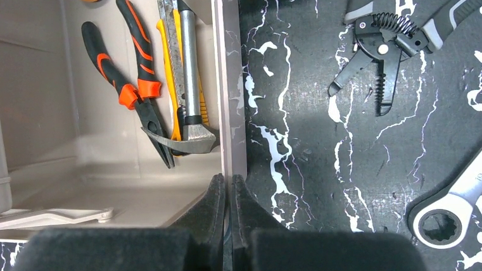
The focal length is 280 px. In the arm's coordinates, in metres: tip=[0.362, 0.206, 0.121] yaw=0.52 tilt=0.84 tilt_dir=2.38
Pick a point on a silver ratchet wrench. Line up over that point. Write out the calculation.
Silver ratchet wrench: at (449, 206)
Where the gripper would land: (263, 158)
Gap right in the image: about 0.142 m
Gap up in the image: about -0.031 m
Image right, in the arm's axes = (cos(yaw), sin(yaw)) = (cos(0.52), sin(0.52)) = (0.868, 0.497)
Image up, in the arm's axes = (-sin(yaw), cos(yaw)) = (-0.497, 0.868)
Move = gap right * image right + gap up * image up = 0.142 * (0.868, 0.497) + (-0.031) * (-0.497, 0.868) = (0.139, 0.044) m
Target = tip + move = (0.362, 0.206) + (0.139, 0.044) = (0.501, 0.250) m
Length of the move = sqrt(0.139^2 + 0.044^2) = 0.146 m
Lined up before the move (within 0.02 m)? 0.146 >= 0.02, so no
